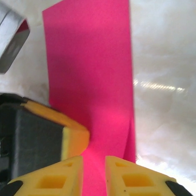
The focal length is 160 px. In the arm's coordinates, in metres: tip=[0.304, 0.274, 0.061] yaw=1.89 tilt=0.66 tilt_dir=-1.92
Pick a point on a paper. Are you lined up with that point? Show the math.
Paper: pixel (89, 70)
Where the gripper would land if lowered vertically: (126, 140)
Gap right in the picture: about -0.034 m
Gap up in the picture: about 0.060 m
Picture right, in the arm's axes = (cos(yaw), sin(yaw)) = (cos(1.89), sin(1.89)) = (-0.314, 0.949)
Picture up, in the arm's axes = (-sin(yaw), cos(yaw)) = (-0.949, -0.314)
Move = gap right * picture right + gap up * picture up = -0.034 * (-0.314, 0.949) + 0.060 * (-0.949, -0.314) = (-0.046, -0.051) m
Target = tip + move = (0.304, 0.274) + (-0.046, -0.051) = (0.258, 0.223) m
Length of the move = sqrt((-0.046)^2 + (-0.051)^2) = 0.069 m
Lined up (within 0.02 m)? 0.069 >= 0.02, so no
